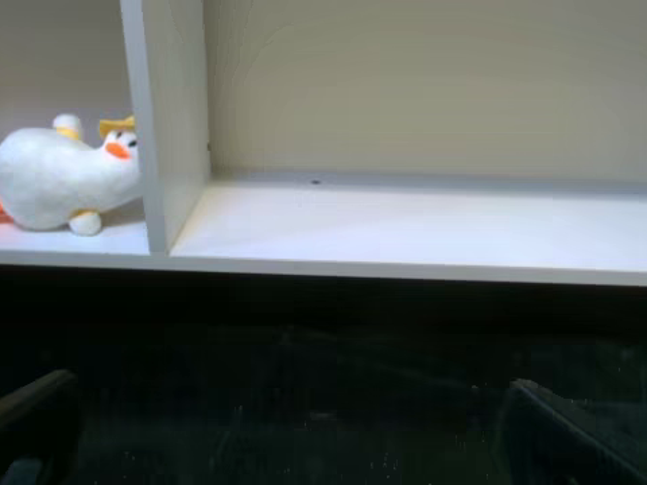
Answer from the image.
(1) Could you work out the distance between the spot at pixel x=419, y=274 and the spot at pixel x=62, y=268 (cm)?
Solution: 35.5 centimeters
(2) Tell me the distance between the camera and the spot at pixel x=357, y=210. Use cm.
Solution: 40.2 centimeters
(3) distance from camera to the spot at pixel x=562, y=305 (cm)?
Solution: 43.3 centimeters
